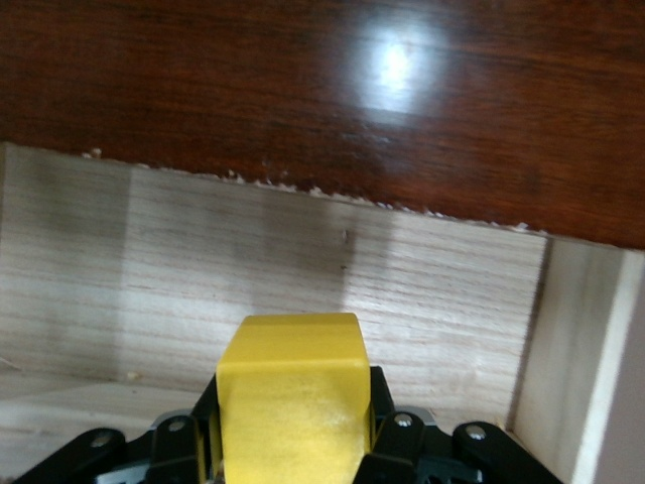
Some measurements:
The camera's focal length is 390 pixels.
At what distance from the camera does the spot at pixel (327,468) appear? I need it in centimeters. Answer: 13.0
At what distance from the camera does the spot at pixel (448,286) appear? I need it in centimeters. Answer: 22.6
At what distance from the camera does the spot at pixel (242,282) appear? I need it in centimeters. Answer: 22.2
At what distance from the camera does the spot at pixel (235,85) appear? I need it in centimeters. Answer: 12.6
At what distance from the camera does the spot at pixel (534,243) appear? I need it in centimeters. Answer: 22.4
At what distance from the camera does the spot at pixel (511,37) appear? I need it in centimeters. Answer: 12.7
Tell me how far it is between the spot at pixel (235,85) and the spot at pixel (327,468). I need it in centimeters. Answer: 13.0
